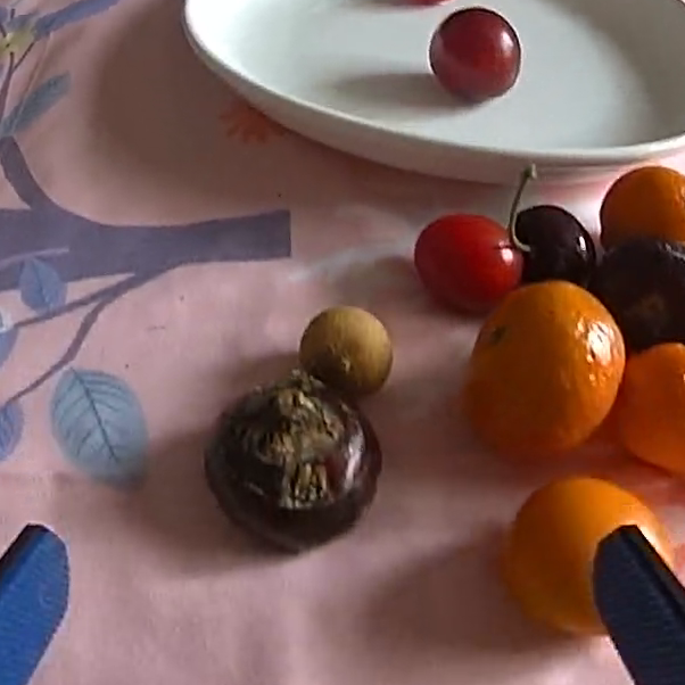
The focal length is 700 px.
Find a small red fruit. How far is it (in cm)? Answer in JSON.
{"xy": [470, 264], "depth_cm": 20.0}
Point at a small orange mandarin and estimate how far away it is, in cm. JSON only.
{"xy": [564, 520], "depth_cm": 13.9}
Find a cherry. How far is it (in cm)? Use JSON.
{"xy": [476, 52], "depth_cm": 25.3}
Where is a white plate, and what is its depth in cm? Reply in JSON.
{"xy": [305, 17], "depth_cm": 32.6}
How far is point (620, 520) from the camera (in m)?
0.138
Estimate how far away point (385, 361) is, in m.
0.187
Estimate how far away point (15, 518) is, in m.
0.167
